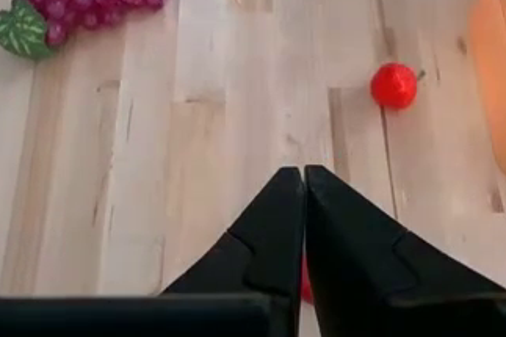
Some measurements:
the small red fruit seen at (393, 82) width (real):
3.5 cm
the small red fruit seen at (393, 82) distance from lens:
40.7 cm
